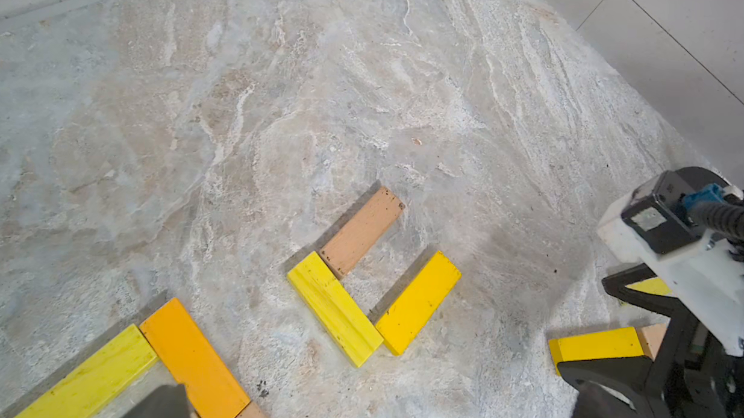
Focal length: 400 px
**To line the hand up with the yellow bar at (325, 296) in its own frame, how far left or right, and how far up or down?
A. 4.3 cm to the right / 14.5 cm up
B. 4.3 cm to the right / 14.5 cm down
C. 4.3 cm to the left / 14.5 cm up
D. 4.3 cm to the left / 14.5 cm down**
D

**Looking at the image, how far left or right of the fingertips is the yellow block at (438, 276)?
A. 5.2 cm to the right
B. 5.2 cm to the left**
A

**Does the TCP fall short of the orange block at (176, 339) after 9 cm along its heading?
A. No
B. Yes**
B

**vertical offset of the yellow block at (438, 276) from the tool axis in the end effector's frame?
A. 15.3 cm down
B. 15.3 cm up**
A

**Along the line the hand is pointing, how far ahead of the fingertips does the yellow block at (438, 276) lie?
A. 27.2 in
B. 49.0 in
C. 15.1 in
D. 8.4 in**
D

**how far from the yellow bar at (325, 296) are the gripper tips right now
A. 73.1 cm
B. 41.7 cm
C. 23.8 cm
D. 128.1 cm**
C

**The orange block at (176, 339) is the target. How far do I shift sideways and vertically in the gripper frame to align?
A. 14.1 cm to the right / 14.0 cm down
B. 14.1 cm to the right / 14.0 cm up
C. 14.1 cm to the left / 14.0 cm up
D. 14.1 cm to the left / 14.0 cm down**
D

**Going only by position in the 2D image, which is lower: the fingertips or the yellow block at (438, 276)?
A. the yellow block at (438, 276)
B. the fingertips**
B

